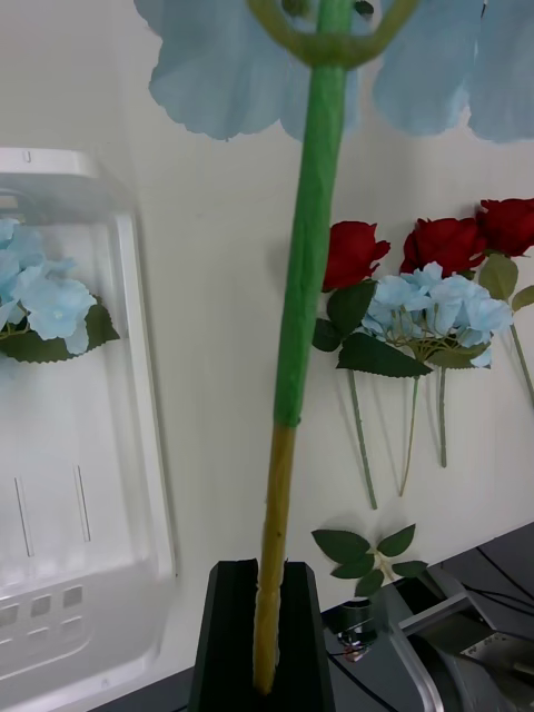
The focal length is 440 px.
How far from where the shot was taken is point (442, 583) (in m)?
0.86

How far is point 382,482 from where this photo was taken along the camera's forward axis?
534 mm

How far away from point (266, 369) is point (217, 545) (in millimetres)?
194

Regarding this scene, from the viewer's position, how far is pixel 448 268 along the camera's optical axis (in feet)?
1.55

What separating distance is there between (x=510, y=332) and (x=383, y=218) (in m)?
0.25

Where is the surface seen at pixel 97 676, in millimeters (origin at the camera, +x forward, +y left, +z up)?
(307, 119, -229)

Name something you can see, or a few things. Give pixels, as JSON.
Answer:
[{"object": "blue flower", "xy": [306, 268]}]

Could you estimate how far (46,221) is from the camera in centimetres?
35.0

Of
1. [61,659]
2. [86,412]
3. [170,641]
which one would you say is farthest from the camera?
[170,641]

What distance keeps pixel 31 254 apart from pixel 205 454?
24.2cm

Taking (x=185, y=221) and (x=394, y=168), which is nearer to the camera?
(x=185, y=221)

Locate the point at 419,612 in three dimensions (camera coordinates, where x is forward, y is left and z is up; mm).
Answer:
(814, -292, -483)

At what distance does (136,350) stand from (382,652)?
78.9cm

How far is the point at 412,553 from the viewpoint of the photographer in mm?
566

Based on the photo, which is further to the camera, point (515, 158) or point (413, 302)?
point (515, 158)

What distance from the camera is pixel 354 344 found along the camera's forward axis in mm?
444

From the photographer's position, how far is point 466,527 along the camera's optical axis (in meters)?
0.60

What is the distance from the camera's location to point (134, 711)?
122.1 centimetres
